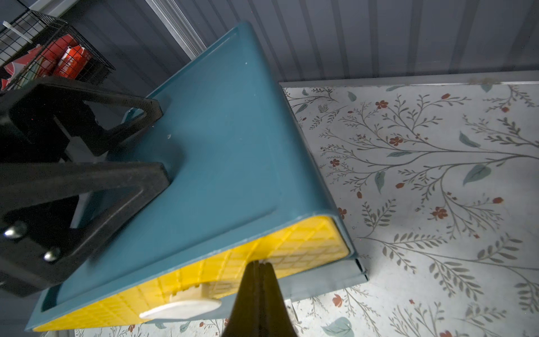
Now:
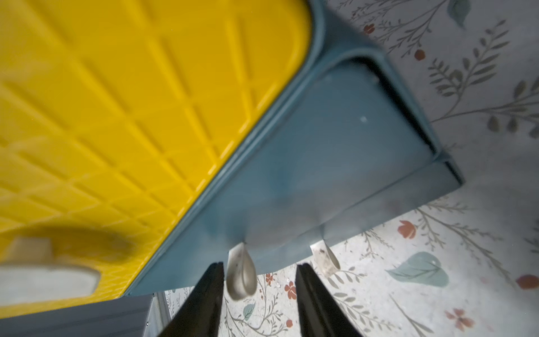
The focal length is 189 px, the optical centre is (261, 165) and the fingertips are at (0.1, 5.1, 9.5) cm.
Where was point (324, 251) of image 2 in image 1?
[290, 307]
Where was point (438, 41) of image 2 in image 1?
[368, 192]
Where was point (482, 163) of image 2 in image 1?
[377, 270]
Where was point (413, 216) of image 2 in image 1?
[342, 292]
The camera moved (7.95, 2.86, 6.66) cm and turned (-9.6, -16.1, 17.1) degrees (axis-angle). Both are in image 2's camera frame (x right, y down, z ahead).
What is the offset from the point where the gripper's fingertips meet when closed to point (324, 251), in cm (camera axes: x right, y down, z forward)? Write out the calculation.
Match in image 1: (290, 307)
Lens distortion: small
Without the rotation = (290, 307) rotated by (9.6, 16.1, -17.1) degrees = (380, 253)
Parallax in x = 380 − 324 = 56 px
Pixels from centre = 380 − 261 = 119 px
Depth = (focal length × move right − pixels from centre × move ahead) ÷ parallax = (189 × 7.95 − 119 × 6.66) ÷ 56 = (1502.55 − 792.54) ÷ 56 = 710.01 ÷ 56 = 12.7 cm
Right of the camera ≈ 4.2 cm
Down from the camera ≈ 5.4 cm
From the fingertips = (right, down, depth) − fingertips = (4.2, 5.4, 12.7) − (0.1, 5.1, 9.5) = (4.1, 0.3, 3.2) cm
Would the fingertips close on that exact spot? no
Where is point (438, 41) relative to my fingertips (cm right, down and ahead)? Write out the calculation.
Match in image 1: (368, 192)
Lens distortion: small, but non-square pixels can throw off triangulation
Depth by eye ≈ 14.4 cm
Right of the camera ≈ 13.6 cm
Down from the camera ≈ -8.8 cm
From the fingertips = (right, down, depth) − fingertips = (13.6, -8.8, 14.4) − (0.1, 5.1, 9.5) = (13.5, -13.9, 4.9) cm
Would the fingertips close on that exact spot? no
